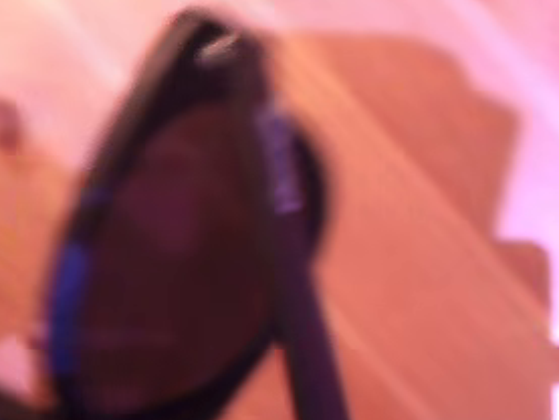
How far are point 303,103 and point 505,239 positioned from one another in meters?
0.074

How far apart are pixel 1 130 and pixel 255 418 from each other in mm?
118

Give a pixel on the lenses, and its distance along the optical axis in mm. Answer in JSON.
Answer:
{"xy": [164, 279], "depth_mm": 133}

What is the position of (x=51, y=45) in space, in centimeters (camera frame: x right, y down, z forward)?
(-6.8, -4.9, 30.2)

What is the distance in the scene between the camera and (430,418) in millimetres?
266

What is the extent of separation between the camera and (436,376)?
0.877 ft

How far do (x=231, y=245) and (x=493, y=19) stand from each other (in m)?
0.172

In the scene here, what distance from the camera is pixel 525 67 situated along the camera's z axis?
275 mm

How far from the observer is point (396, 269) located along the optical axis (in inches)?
10.78

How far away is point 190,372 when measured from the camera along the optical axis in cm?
13.7

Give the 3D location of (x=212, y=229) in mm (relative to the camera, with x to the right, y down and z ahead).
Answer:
(-9, 3, 133)

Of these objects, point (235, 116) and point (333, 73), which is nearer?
point (235, 116)

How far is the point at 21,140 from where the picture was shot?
0.300m

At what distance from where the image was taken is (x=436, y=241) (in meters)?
0.273

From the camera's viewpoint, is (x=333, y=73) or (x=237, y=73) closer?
(x=237, y=73)

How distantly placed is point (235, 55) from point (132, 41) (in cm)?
17.3

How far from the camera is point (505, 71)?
0.904 ft
